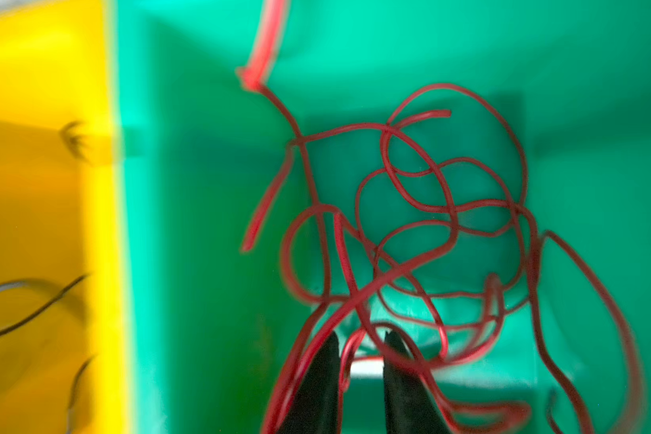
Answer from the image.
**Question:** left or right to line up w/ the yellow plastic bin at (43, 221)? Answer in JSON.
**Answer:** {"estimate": "left"}

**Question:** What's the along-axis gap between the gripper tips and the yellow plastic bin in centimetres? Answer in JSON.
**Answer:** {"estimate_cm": 5.0}

